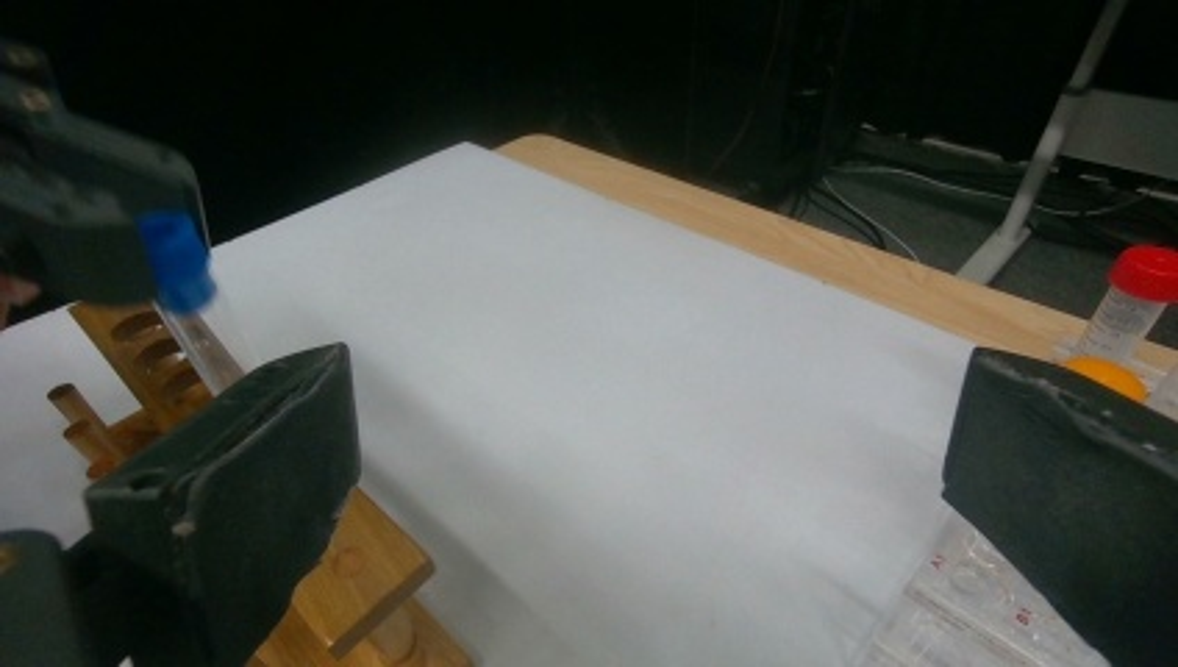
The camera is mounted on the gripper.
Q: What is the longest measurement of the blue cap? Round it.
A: 0.02 metres
